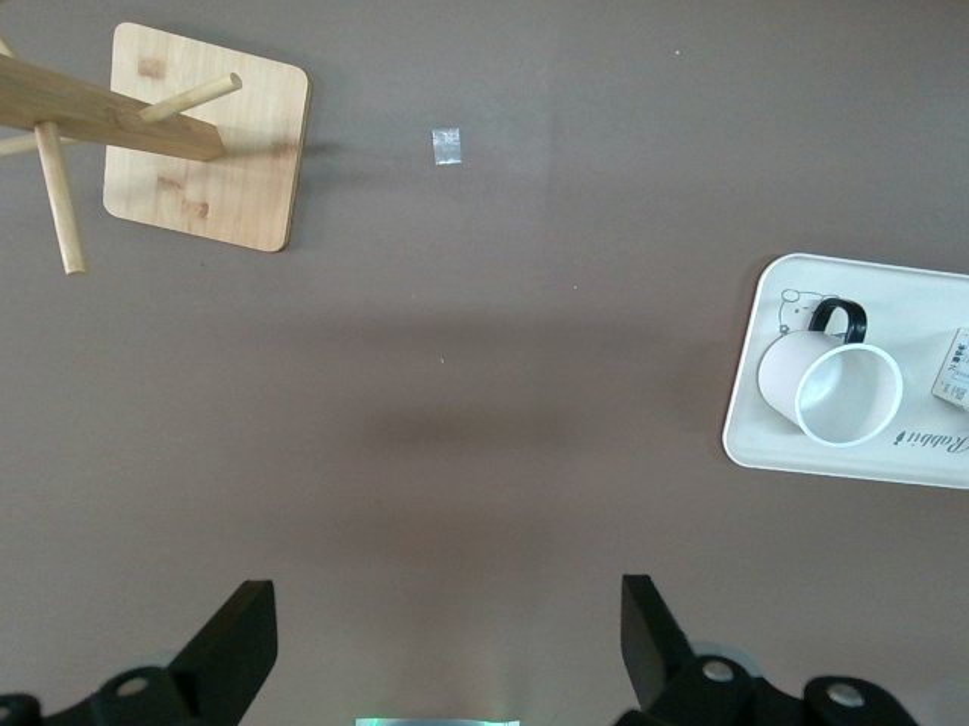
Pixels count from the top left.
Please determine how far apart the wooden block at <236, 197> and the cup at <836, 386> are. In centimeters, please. About 60.8 cm, straight-line.
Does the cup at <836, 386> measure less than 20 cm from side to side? Yes
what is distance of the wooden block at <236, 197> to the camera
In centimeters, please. Approximately 52.5 cm.
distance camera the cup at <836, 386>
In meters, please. It's roughly 0.591 m from the lens.
